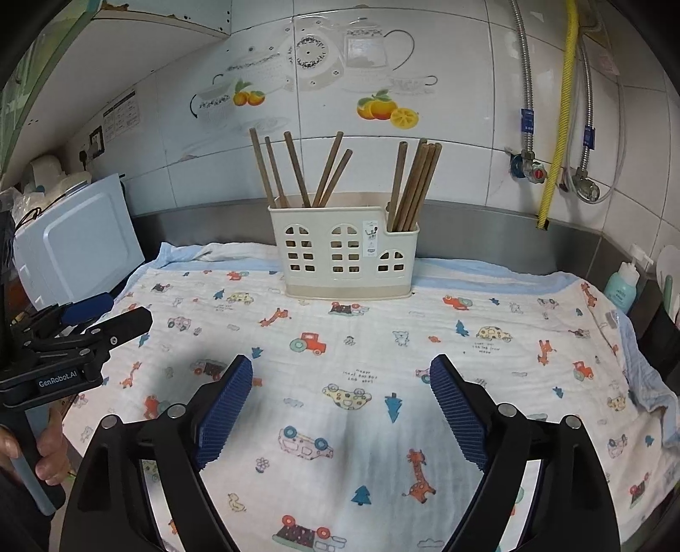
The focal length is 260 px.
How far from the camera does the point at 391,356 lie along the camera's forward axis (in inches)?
11.66

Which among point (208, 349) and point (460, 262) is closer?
point (208, 349)

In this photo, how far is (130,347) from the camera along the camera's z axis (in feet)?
1.005

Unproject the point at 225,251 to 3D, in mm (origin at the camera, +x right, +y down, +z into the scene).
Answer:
(-230, -76, 489)

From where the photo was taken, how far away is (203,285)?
1.431 feet

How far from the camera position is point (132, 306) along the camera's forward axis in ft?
1.286

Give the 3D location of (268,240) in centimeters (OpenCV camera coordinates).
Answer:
(-13.8, -9.6, 49.5)

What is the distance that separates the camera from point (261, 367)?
0.290 m

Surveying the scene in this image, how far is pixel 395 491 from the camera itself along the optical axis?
0.170 m

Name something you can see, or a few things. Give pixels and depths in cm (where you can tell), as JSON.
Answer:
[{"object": "cream utensil holder", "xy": [344, 254], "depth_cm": 34.3}, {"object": "teal bottle", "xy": [622, 284]}, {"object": "cartoon-print cloth", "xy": [424, 335], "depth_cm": 32.0}, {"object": "white appliance", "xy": [80, 241]}]

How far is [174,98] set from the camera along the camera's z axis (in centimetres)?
35.6

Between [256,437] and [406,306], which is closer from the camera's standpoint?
[256,437]

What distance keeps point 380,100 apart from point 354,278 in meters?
0.294

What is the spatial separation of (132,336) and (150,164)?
0.560 m

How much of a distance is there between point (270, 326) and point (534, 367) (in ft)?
1.174

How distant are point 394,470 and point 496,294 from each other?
0.319 meters

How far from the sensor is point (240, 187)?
469mm

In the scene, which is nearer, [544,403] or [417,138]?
[544,403]
